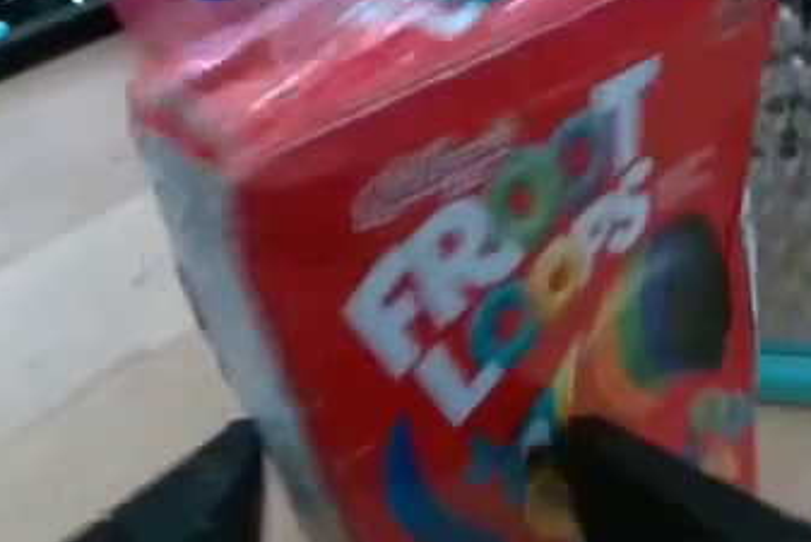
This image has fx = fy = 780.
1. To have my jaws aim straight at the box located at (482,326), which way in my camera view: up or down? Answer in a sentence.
That's a move up.
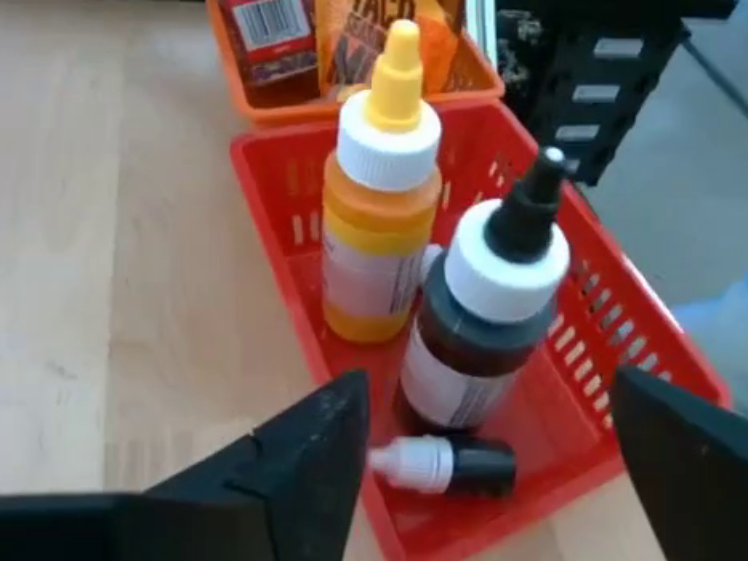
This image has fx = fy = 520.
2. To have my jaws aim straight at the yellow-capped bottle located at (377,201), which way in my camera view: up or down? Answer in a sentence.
That's a move up.
